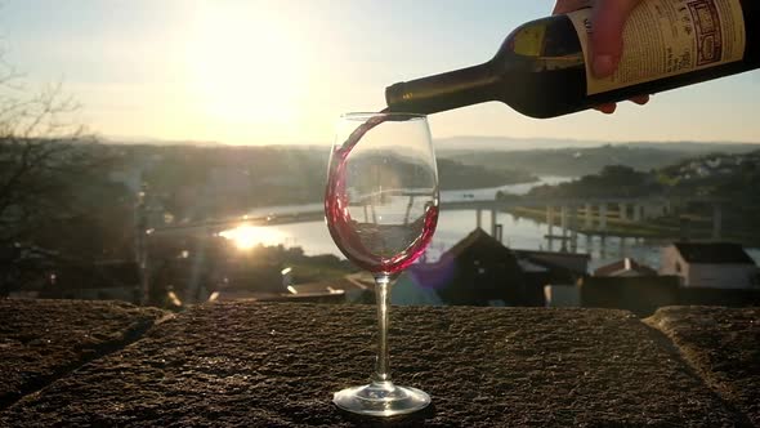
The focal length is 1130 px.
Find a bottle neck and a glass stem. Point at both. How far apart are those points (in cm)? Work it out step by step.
Bottle neck: at (445, 90), depth ≈ 91.9 cm
Glass stem: at (383, 329), depth ≈ 74.1 cm
Offset in the image plane ≈ 18.2 cm
Depth offset = 91.9 - 74.1 = 17.8 cm
Distance = √(offset in the image plane² + depth offset²) = √(18.2² + 17.8²) = 25.5 cm
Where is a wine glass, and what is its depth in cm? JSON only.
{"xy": [381, 226], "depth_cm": 77.7}
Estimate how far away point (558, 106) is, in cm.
101.8
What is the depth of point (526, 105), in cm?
103.5
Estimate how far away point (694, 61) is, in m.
0.907
